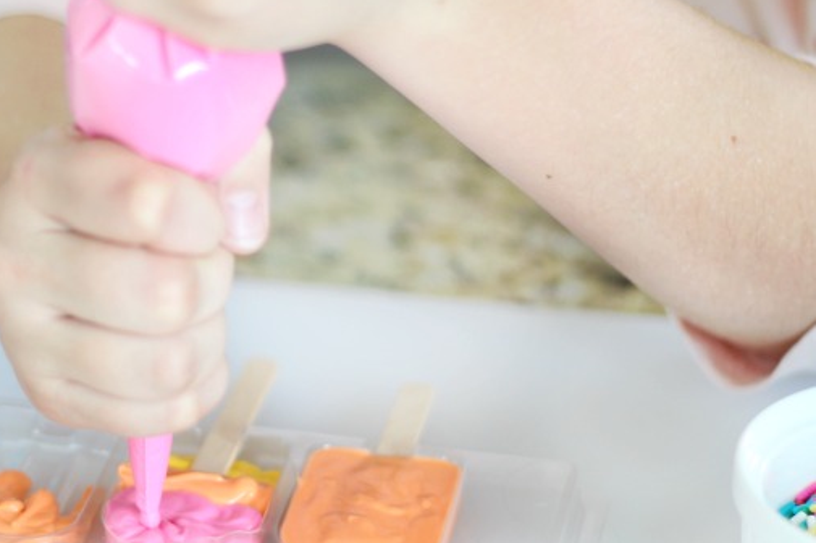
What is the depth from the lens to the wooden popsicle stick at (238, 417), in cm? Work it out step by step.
Edge pixels: (265, 358), (209, 473)
True size across the view: about 5.4 cm
Size in the image = sqrt((265 - 209)^2 + (473 - 358)^2) = 128 px
Focal length: about 1540 px
Depth = focal length * true size / size in the image = 1540 * 5.4 / 128 = 65.0 cm
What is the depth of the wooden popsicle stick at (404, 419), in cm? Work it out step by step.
Edge pixels: (420, 383), (393, 456)
True size across the view: about 3.2 cm
Size in the image = sqrt((420 - 393)^2 + (456 - 383)^2) = 78 px
Depth = focal length * true size / size in the image = 1540 * 3.2 / 78 = 63.2 cm
